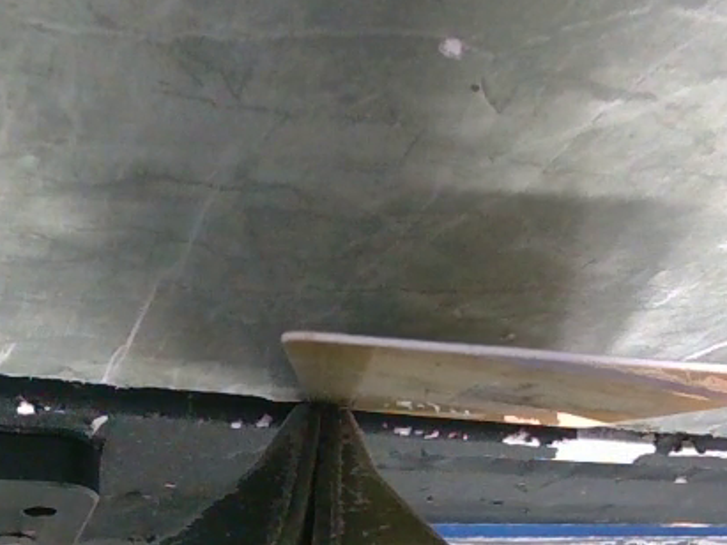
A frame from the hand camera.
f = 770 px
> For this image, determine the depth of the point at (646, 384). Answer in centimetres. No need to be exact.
16 cm.
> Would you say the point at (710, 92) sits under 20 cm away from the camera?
Yes.
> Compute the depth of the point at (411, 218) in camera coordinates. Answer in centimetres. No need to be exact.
10 cm.
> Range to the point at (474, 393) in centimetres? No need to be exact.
15 cm.
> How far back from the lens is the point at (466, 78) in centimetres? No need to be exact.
8 cm.
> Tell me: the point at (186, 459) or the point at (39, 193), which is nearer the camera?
The point at (39, 193).
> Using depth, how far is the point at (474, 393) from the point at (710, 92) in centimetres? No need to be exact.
8 cm.
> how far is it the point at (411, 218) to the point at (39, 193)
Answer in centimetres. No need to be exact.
5 cm.
